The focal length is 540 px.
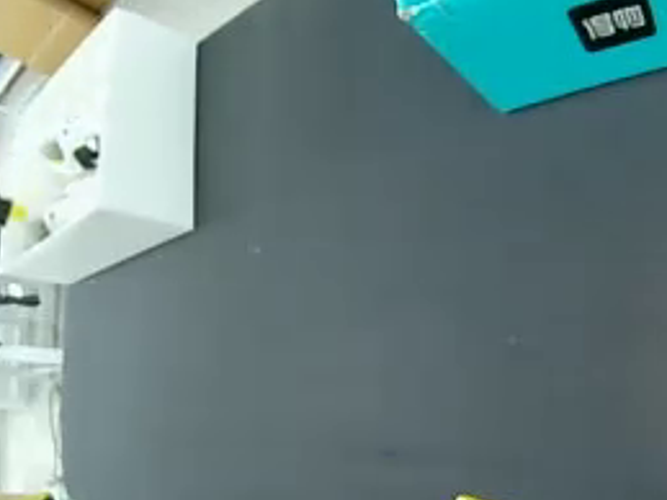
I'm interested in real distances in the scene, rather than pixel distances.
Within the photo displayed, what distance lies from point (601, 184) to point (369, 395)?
0.27 m

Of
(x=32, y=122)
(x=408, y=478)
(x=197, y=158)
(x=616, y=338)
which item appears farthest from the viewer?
(x=32, y=122)

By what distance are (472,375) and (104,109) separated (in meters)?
0.51

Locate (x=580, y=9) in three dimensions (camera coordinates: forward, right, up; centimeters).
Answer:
(30.0, 16.1, 15.6)

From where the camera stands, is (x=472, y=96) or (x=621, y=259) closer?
(x=621, y=259)

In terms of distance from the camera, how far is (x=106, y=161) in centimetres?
58.7

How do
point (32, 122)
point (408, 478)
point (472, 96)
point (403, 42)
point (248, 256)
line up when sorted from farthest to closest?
point (32, 122) > point (248, 256) > point (403, 42) > point (472, 96) > point (408, 478)

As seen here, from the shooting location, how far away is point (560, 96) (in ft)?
1.33

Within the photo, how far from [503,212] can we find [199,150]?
0.43 metres

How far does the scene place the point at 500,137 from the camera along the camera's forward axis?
43.6cm

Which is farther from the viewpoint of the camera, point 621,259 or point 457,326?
point 457,326

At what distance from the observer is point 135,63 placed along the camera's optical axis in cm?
65.5

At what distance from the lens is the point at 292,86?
0.61 m

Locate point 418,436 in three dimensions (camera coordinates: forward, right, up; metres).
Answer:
(0.431, 0.073, -0.152)

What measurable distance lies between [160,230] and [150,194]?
0.06 metres

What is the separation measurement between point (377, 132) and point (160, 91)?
1.074ft

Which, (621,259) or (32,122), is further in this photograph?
(32,122)

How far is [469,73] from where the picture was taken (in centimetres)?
38.3

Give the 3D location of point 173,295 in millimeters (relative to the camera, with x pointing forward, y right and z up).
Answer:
(682, -206, -56)

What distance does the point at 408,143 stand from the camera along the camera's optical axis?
0.49 m

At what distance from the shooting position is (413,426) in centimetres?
43.5

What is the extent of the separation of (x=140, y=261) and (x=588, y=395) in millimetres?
616

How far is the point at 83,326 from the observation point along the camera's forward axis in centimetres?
83.5
